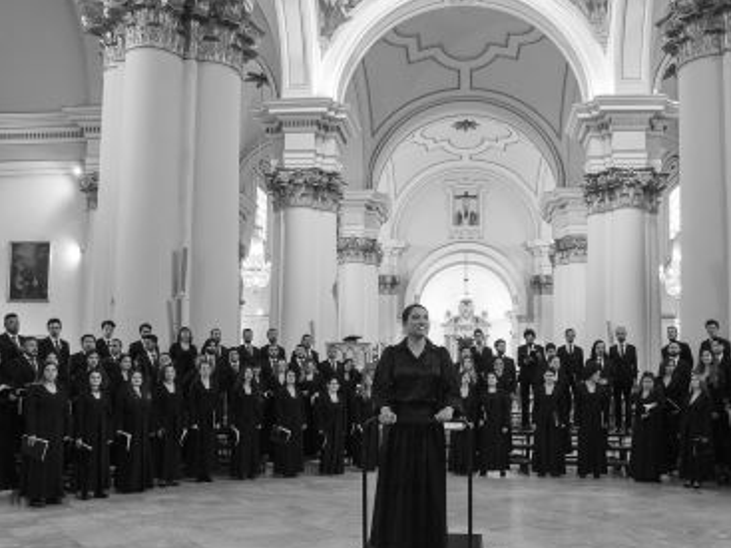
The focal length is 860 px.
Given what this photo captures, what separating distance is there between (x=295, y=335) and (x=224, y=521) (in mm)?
11197

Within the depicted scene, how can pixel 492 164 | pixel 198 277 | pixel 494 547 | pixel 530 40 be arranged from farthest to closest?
1. pixel 492 164
2. pixel 530 40
3. pixel 198 277
4. pixel 494 547

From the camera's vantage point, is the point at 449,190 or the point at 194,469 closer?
the point at 194,469

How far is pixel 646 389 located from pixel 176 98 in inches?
250

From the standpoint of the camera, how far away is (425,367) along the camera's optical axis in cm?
473

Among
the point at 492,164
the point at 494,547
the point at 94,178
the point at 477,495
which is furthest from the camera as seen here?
the point at 492,164

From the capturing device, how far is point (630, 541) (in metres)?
5.91

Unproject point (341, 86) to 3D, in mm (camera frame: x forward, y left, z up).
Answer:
(18742, 495, 4047)

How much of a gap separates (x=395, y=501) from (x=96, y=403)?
468cm

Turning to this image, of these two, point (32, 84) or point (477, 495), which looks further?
point (32, 84)

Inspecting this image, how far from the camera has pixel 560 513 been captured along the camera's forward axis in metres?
7.27

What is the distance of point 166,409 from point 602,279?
39.2 ft

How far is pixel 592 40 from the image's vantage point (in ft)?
59.3

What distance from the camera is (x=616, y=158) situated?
17.5 m

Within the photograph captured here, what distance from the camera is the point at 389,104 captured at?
24930 mm

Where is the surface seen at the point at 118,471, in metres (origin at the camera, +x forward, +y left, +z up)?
(8.79, 2.44, -1.96)

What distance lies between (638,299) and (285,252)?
753 cm

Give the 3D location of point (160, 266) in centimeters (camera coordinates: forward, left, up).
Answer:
(981, 226, 9)

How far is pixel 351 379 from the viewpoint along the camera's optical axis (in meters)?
12.0

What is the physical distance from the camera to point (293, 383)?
10489 millimetres

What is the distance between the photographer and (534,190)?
1369 inches

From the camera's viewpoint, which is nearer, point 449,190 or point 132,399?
point 132,399

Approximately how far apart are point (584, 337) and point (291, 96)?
9.27 m
